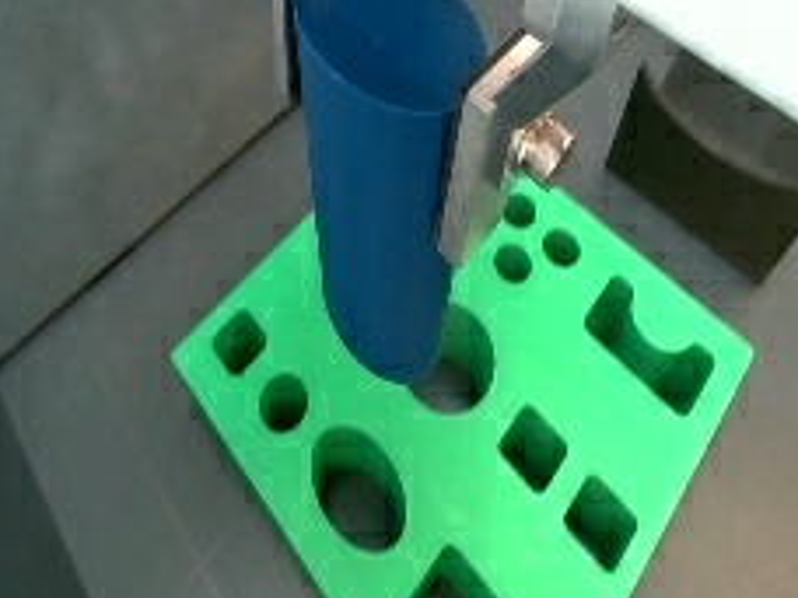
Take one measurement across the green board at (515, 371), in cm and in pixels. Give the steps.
Actual size ≈ 23.0 cm
Opposite edges: (318, 585), (629, 248)
Size in pixels = √((629 - 318)² + (585 - 248)²) = 459 px
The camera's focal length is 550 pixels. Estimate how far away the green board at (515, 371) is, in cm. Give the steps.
Depth = focal length · actual size / size in pixels = 550 · 23.0 / 459 = 27.6 cm
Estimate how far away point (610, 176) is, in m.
0.419
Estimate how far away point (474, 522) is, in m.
0.264
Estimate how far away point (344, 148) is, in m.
0.136
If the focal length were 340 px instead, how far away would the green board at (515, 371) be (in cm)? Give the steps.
Depth = focal length · actual size / size in pixels = 340 · 23.0 / 459 = 17.0 cm
